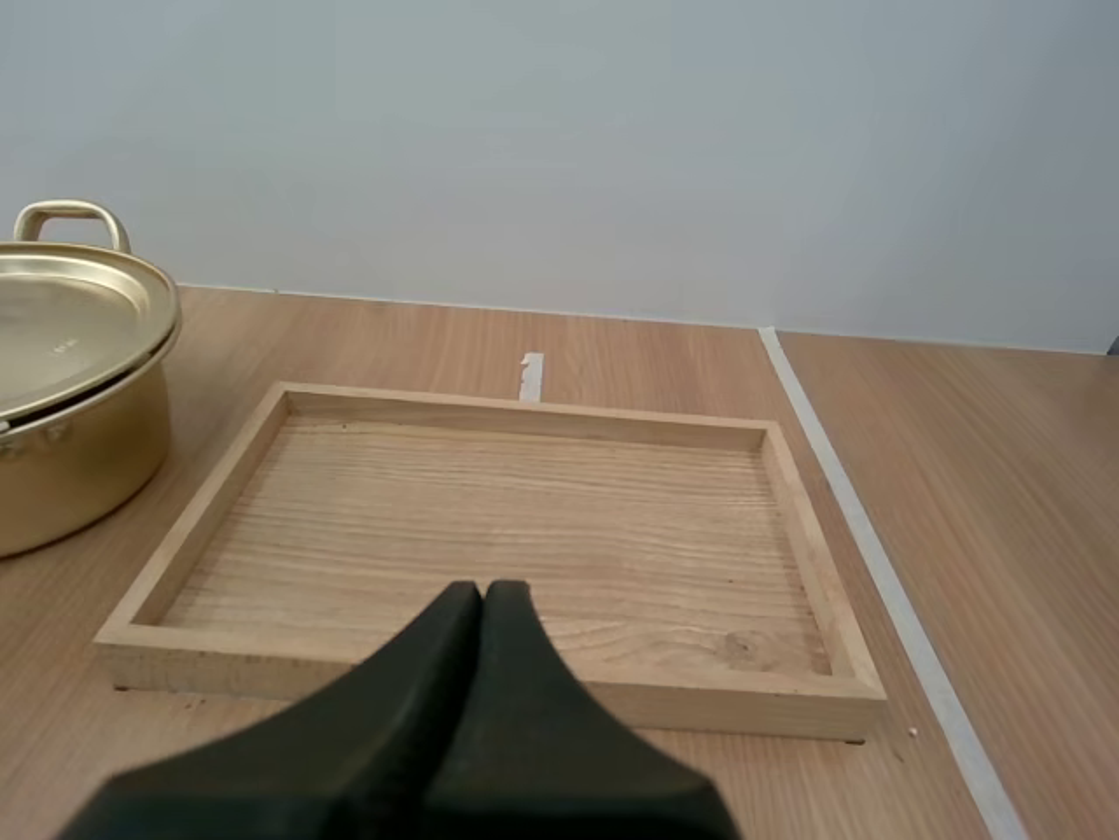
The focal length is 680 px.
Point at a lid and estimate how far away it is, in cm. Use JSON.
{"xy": [88, 310], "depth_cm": 29.7}
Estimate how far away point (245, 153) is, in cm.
42.3
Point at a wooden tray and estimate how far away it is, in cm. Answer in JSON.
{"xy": [661, 534], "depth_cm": 30.1}
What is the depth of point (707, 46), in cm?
38.4
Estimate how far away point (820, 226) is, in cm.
44.5
